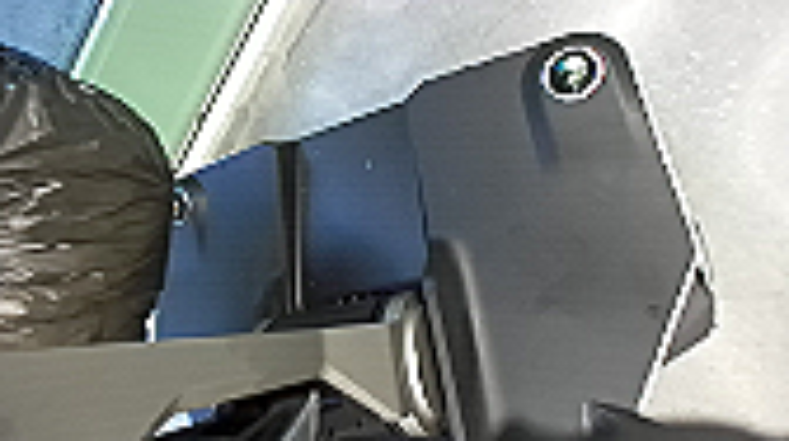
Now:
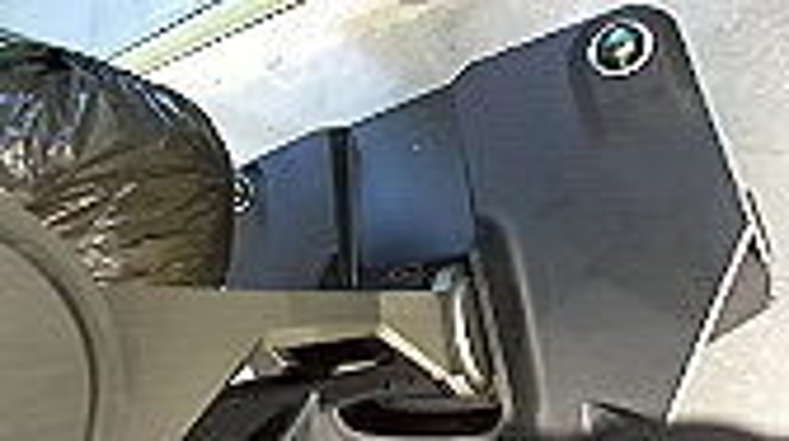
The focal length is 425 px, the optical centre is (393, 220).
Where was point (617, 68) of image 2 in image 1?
[570, 91]
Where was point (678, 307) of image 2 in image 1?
[631, 334]
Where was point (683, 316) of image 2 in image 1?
[636, 343]
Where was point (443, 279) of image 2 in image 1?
[395, 308]
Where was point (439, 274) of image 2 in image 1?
[390, 303]
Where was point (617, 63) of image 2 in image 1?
[570, 87]
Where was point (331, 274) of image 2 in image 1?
[273, 298]
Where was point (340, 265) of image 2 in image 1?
[283, 286]
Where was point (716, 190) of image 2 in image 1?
[665, 218]
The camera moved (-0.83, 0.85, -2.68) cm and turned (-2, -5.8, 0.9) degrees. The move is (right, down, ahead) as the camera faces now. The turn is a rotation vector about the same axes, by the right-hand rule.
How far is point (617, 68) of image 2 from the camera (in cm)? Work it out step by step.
Same point in image 1: (570, 91)
Lens distortion: small
Corrected for the turn = (570, 91) rotated by (2, 5.8, -0.9) degrees = (623, 64)
Disparity in x = 623 - 617 = 6 px, too small to triangulate
Estimated depth ≈ 41.8 cm
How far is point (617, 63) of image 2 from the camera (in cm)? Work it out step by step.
Same point in image 1: (570, 87)
Lens distortion: small
Corrected for the turn = (570, 87) rotated by (2, 5.8, -0.9) degrees = (623, 60)
Disparity in x = 623 - 617 = 6 px, too small to triangulate
Estimated depth ≈ 41.7 cm
